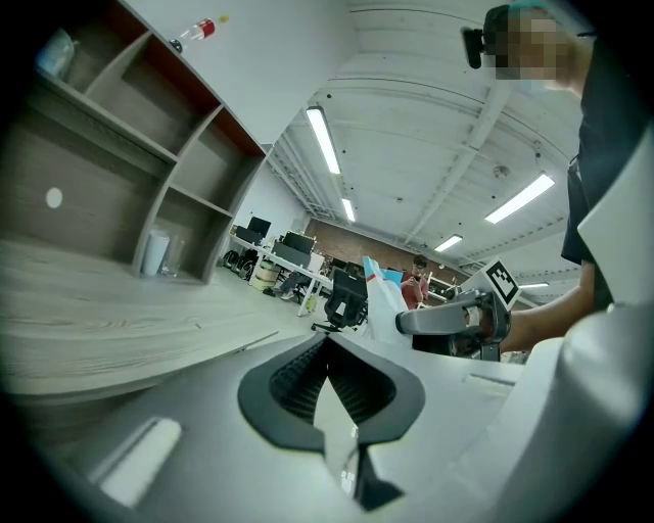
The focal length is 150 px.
[INFO] farther object (the spot at (x=438, y=155) | the spot at (x=419, y=173)): The spot at (x=419, y=173)
[INFO] more distant of the spot at (x=325, y=219) / the spot at (x=399, y=134): The spot at (x=325, y=219)
[INFO] distant one of the spot at (x=302, y=311), the spot at (x=209, y=341): The spot at (x=302, y=311)
[INFO] estimated depth of the spot at (x=290, y=129): 2.2 m
